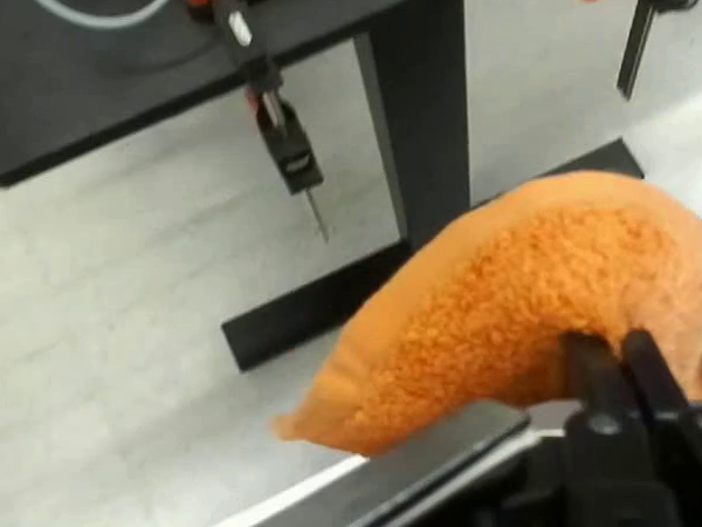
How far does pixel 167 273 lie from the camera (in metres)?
1.196

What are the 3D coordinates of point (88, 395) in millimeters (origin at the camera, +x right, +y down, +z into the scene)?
(-327, 168, 1142)

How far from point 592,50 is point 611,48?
2.8 centimetres

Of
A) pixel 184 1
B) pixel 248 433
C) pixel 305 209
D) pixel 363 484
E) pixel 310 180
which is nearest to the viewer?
pixel 363 484

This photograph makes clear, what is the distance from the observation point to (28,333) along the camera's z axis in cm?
118.9

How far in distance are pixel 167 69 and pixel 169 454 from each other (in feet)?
2.368

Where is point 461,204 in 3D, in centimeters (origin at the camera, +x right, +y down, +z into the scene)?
(12.9, -6.9, 99.8)

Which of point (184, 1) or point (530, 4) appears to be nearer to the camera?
point (184, 1)

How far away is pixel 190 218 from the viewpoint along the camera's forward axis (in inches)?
48.11

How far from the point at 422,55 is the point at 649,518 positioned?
642 millimetres

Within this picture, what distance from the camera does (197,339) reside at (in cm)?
115.3

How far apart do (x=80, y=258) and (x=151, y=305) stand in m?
0.124

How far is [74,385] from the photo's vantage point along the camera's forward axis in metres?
1.151

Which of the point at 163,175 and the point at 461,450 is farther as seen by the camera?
the point at 163,175

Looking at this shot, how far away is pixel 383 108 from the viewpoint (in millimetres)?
752

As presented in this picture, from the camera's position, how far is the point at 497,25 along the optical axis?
1276 millimetres

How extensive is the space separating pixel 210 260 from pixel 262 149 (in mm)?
178

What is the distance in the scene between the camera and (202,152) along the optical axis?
1.260 metres

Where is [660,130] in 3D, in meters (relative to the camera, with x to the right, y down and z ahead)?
(0.437, -0.190, 1.177)

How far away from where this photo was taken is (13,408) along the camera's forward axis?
1151 millimetres

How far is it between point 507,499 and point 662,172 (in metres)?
1.133

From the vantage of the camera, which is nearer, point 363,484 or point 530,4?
point 363,484

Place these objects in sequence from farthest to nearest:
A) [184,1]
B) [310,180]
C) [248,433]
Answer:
[248,433], [310,180], [184,1]
